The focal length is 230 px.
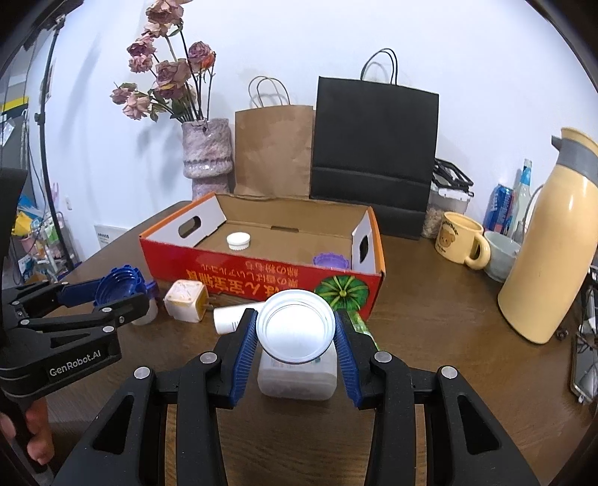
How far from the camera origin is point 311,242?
419 mm

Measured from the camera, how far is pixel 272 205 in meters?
0.445

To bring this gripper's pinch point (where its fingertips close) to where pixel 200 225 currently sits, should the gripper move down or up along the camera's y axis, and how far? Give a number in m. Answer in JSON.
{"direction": "up", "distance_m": 0.090}

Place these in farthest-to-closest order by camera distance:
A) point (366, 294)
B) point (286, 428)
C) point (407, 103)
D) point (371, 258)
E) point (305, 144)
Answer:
1. point (305, 144)
2. point (407, 103)
3. point (371, 258)
4. point (366, 294)
5. point (286, 428)

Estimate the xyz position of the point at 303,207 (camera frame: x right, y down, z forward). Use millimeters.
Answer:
(15, -88, 432)

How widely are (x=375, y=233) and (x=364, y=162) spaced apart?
0.192m

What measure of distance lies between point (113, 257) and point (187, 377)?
441 mm

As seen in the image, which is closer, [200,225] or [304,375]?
[304,375]

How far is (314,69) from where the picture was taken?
1.379ft

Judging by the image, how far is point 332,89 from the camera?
36.3cm

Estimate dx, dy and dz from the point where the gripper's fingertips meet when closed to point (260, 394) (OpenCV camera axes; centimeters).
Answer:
(-3.2, 8.6, 4.3)

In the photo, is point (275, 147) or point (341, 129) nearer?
point (341, 129)

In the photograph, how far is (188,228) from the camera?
0.388 m

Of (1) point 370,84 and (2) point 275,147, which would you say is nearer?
(1) point 370,84

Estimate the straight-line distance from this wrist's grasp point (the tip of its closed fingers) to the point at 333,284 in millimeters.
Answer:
110

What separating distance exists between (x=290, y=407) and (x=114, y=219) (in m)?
1.111

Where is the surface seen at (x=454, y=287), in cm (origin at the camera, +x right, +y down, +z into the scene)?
(26.0, 5.5, 30.8)

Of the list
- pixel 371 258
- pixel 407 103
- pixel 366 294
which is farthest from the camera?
pixel 407 103

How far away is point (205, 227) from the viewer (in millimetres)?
417

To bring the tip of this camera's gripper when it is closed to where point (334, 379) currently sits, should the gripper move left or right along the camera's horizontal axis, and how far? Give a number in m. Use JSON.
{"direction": "right", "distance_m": 0.028}

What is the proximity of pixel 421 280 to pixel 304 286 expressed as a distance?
207 mm

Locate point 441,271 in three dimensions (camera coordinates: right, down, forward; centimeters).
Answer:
(25.7, 3.2, 34.7)

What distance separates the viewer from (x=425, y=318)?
254mm

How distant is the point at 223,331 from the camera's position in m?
0.220

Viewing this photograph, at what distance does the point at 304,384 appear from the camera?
15.6cm

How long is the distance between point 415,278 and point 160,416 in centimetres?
36.5

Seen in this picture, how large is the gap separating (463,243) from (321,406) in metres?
0.380
